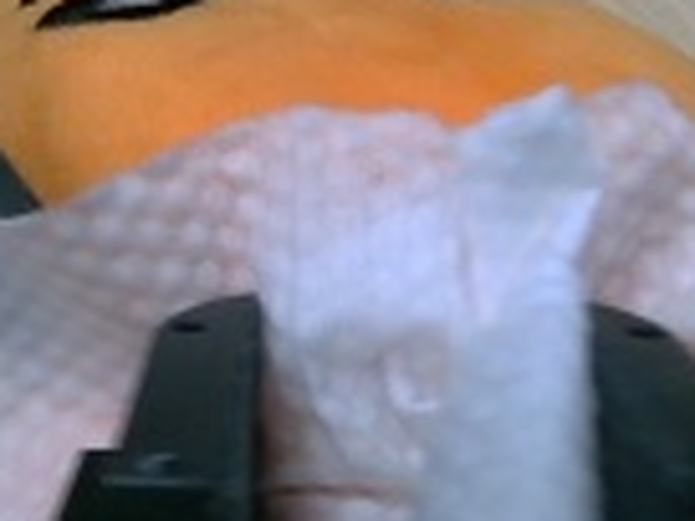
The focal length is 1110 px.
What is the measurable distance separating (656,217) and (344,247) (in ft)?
0.094

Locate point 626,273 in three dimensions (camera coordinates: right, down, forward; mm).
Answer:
(25, 1, 101)

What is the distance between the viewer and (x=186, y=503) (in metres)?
0.067

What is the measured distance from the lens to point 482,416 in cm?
8.7

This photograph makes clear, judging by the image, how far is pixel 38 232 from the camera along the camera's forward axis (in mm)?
100

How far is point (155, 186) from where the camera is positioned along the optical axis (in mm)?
108

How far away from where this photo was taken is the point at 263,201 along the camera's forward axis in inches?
4.25

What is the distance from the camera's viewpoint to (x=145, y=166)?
0.111 m

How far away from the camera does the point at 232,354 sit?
0.283ft

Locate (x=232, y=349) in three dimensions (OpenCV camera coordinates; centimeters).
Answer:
(-0.9, 0.7, 8.7)

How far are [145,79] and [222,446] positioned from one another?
61 millimetres

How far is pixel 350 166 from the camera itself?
0.110 m

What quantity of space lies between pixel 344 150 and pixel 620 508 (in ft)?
0.159

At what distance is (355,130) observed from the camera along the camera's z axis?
119 mm

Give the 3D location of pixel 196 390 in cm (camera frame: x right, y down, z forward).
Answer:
(-1.1, 1.0, 8.0)
